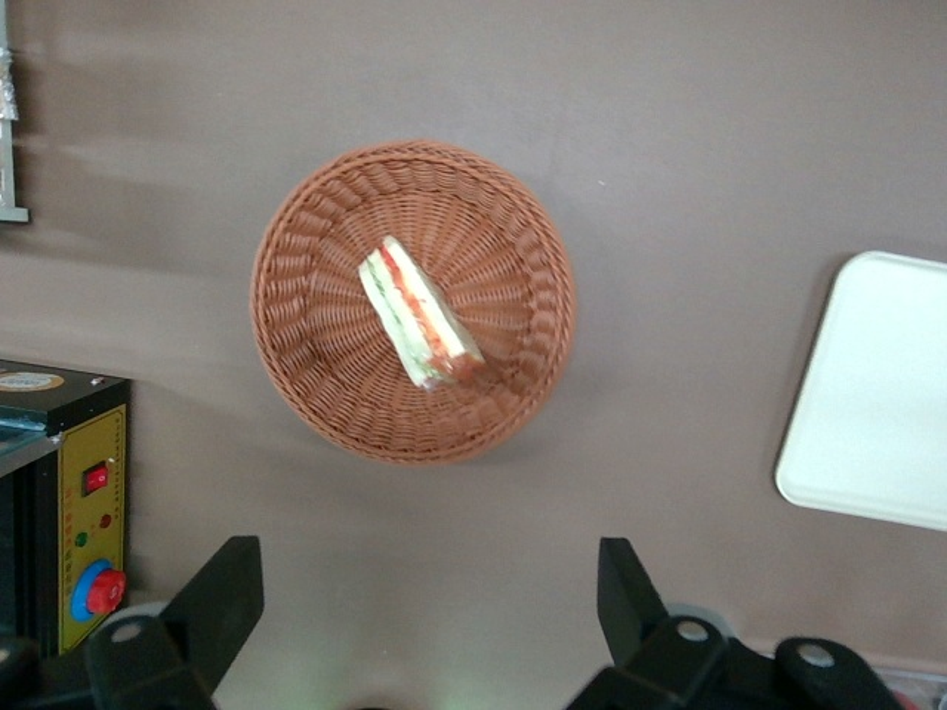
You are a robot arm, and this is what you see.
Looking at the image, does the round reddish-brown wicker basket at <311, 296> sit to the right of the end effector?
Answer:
No.
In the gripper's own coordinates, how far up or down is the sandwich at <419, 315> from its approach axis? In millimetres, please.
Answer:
38 mm up.
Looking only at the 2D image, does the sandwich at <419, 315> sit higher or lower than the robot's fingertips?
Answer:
Higher.
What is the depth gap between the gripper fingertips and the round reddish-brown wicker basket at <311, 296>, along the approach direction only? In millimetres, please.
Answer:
409 mm.
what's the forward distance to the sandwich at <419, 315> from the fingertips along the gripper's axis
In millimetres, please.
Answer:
324 mm.
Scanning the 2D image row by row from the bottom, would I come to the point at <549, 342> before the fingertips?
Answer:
No.
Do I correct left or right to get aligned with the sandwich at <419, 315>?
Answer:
Left.
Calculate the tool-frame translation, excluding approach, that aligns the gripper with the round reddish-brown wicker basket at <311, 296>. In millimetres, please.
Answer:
147 mm left / 50 mm up.
